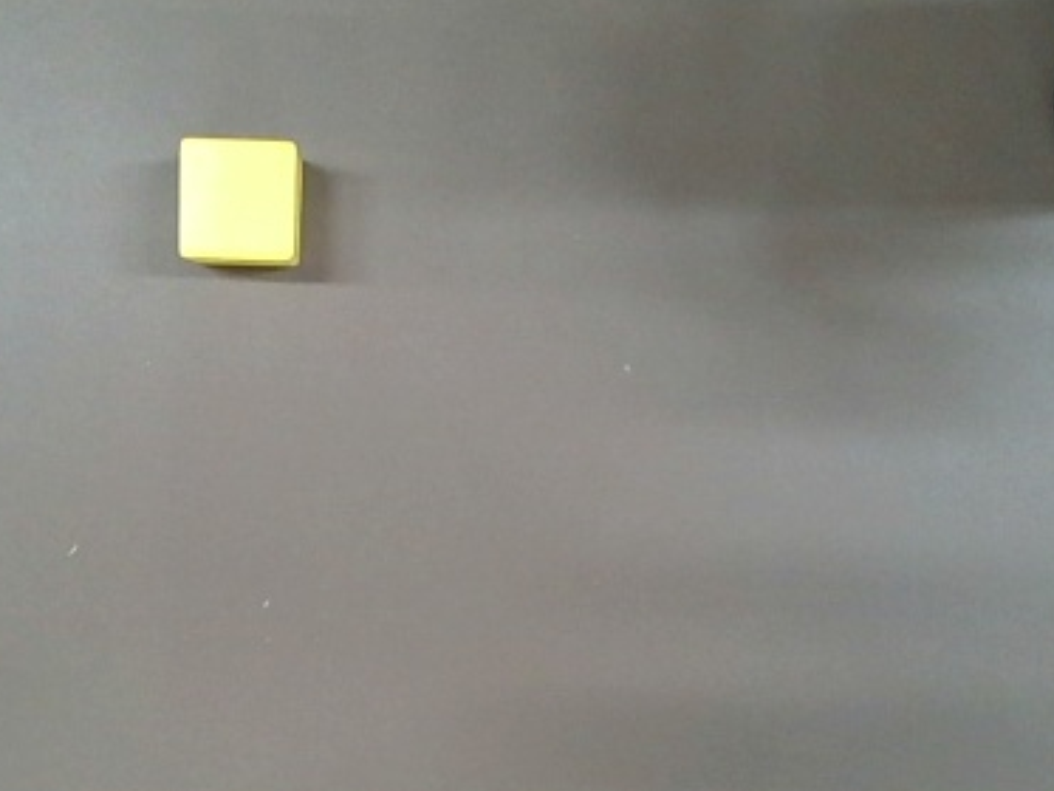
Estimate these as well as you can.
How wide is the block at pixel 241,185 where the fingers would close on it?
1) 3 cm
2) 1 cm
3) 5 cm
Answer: 3) 5 cm
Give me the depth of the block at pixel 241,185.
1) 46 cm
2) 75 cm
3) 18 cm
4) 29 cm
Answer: 1) 46 cm
